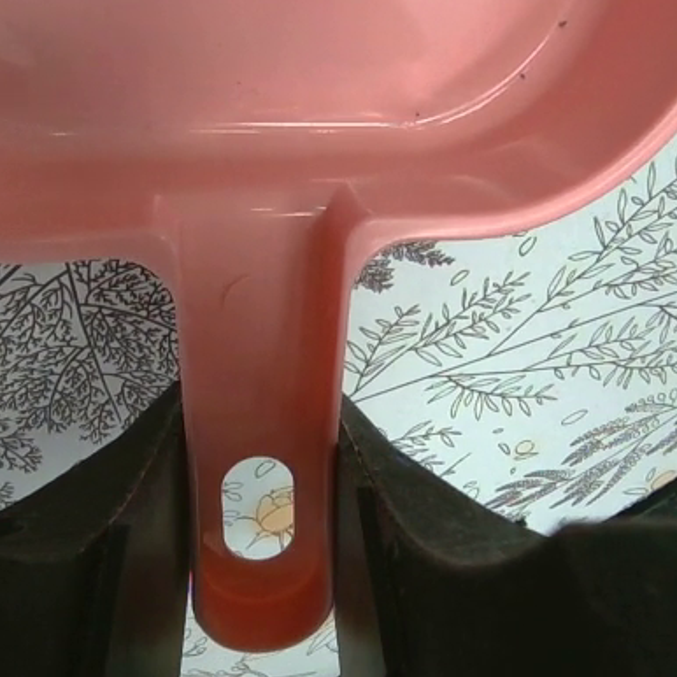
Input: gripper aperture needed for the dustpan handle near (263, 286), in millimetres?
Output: Best guess: 25mm.
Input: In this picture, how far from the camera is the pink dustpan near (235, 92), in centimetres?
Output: Around 11.5cm.
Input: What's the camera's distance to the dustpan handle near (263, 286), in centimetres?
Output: It's about 10.6cm away.
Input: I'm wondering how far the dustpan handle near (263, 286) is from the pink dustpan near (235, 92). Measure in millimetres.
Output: Best guess: 35mm.
